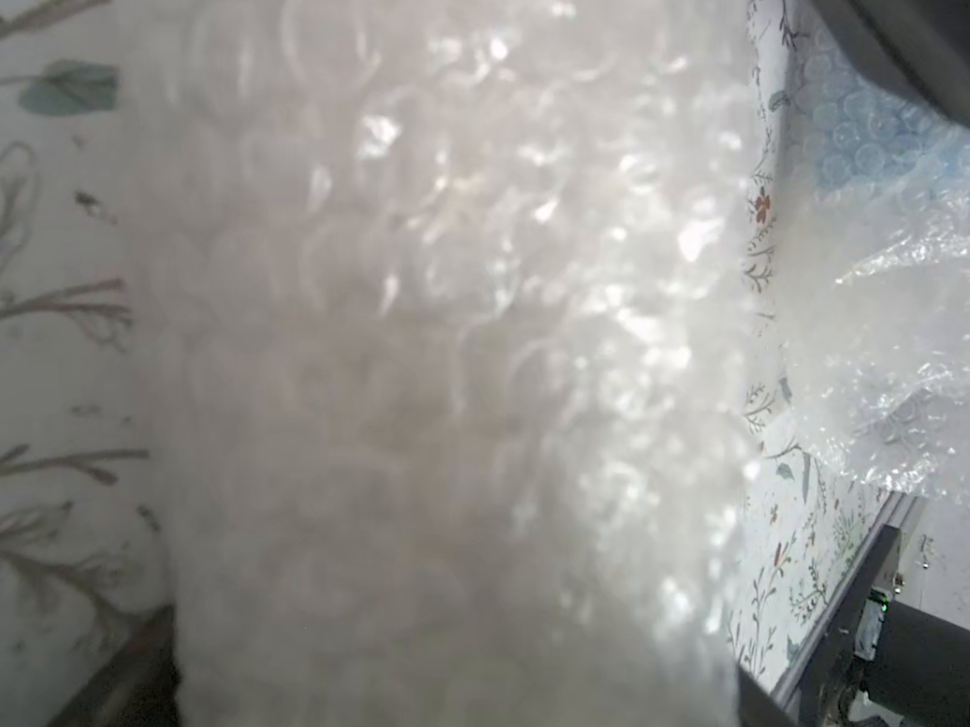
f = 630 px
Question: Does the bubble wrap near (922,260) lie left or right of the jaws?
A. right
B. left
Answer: A. right

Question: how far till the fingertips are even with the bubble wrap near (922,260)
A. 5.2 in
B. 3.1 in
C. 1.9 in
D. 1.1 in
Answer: A. 5.2 in

